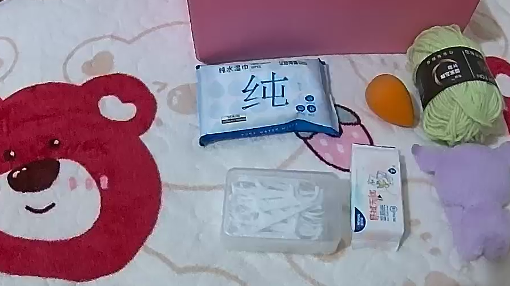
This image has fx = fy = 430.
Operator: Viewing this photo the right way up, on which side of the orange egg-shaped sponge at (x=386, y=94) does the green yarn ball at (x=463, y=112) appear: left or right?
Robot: right
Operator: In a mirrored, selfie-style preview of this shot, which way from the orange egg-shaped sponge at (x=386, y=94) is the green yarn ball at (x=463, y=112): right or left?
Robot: left
